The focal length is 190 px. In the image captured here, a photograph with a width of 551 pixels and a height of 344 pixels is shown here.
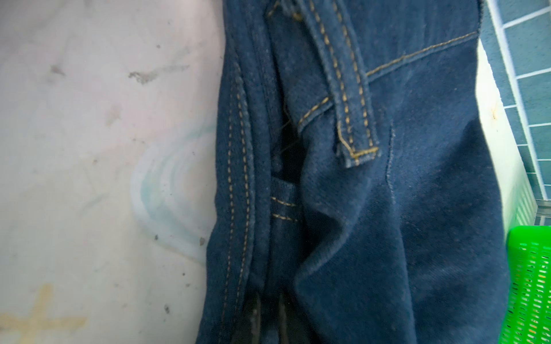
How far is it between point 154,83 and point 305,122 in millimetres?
59

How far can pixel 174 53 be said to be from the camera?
7.5 cm

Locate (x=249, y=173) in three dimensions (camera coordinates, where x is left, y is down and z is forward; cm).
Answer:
(0.9, -0.5, 8.4)

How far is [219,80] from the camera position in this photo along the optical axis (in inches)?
3.25

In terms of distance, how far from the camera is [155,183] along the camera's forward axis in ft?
0.248

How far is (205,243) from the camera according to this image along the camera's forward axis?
0.284ft

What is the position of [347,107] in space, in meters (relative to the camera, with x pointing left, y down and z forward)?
(-0.028, -0.026, 0.071)

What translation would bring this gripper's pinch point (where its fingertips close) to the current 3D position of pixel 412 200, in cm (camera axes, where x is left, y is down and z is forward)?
(-9.0, -4.2, 2.6)

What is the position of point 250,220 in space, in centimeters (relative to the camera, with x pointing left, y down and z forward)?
(0.8, 1.5, 8.5)

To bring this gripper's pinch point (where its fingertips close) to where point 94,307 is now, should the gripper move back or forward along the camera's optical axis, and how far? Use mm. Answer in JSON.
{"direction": "back", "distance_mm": 25}

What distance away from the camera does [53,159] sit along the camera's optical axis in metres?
0.061

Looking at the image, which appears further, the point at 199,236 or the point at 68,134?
the point at 199,236

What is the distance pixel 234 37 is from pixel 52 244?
9.4 centimetres

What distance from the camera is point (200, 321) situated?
0.287 feet

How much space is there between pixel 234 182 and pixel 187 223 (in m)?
0.025

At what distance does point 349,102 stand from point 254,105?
1.45 inches

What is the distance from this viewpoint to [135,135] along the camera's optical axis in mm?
71

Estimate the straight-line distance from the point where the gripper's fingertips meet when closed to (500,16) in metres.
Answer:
0.326

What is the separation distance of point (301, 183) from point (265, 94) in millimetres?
39

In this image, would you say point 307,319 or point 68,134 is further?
point 307,319

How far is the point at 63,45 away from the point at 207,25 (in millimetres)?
47

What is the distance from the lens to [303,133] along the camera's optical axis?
7.6 centimetres

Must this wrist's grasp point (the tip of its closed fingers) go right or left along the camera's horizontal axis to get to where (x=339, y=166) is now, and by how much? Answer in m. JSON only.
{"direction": "right", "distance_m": 0.028}

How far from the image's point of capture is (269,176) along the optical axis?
3.37 inches
